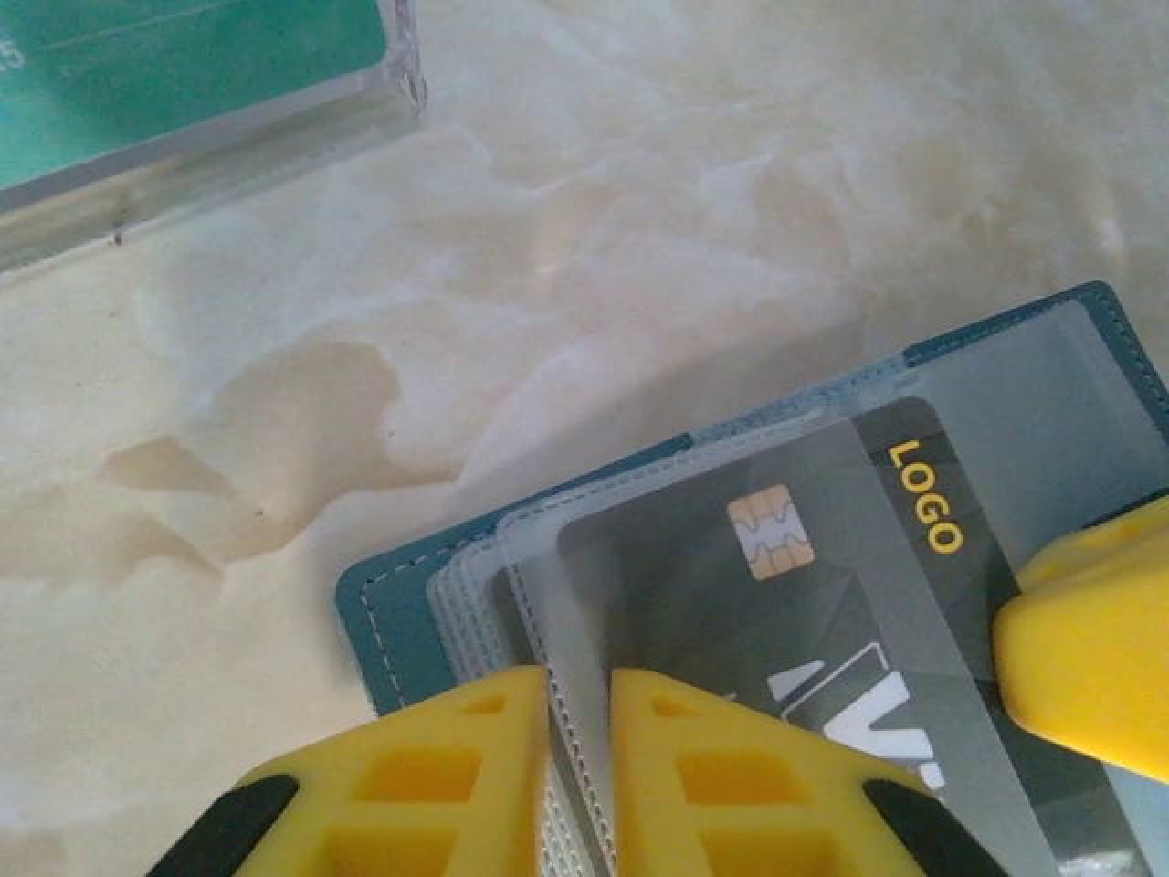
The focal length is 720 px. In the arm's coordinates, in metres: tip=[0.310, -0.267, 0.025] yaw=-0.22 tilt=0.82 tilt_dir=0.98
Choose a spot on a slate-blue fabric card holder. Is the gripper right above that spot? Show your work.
Slate-blue fabric card holder: pixel (393, 612)
Where the gripper would land: (574, 706)
Offset right in the picture ~ -0.024 m
Offset up in the picture ~ 0.012 m
Picture right, in the arm's axes = (cos(yaw), sin(yaw)) = (cos(-0.22), sin(-0.22)) = (0.976, -0.218)
Picture up, in the arm's axes = (-sin(yaw), cos(yaw)) = (0.218, 0.976)
Move = offset right * picture right + offset up * picture up = -0.024 * (0.976, -0.218) + 0.012 * (0.218, 0.976) = (-0.021, 0.017) m
Target = tip + move = (0.310, -0.267) + (-0.021, 0.017) = (0.289, -0.250) m
Distance to move = sqrt((-0.021)**2 + 0.017**2) = 0.027 m
Lined up (within 0.02 m)? 0.027 >= 0.02, so no
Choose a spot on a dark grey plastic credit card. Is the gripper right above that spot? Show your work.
Dark grey plastic credit card: pixel (822, 549)
Where the gripper would land: (574, 706)
Offset right in the picture ~ 0.041 m
Offset up in the picture ~ 0.023 m
Picture right, in the arm's axes = (cos(yaw), sin(yaw)) = (cos(-0.22), sin(-0.22)) = (0.976, -0.218)
Picture up, in the arm's axes = (-sin(yaw), cos(yaw)) = (0.218, 0.976)
Move = offset right * picture right + offset up * picture up = 0.041 * (0.976, -0.218) + 0.023 * (0.218, 0.976) = (0.045, 0.014) m
Target = tip + move = (0.310, -0.267) + (0.045, 0.014) = (0.355, -0.253) m
Distance to move = sqrt(0.045**2 + 0.014**2) = 0.047 m
Lined up (within 0.02 m)? 0.047 >= 0.02, so no
